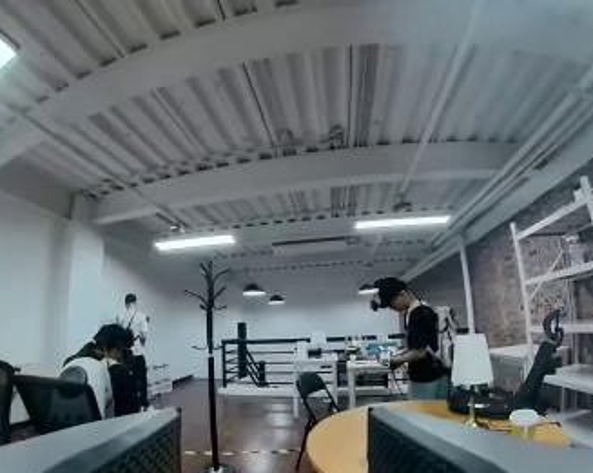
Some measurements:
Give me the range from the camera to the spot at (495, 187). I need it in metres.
2.788 metres
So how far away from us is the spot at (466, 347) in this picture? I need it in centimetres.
84.4 centimetres
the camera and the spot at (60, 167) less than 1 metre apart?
No
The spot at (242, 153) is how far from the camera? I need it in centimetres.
274.3 centimetres
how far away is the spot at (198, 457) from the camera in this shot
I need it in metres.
1.753 metres
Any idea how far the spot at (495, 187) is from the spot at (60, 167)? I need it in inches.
190.9 inches
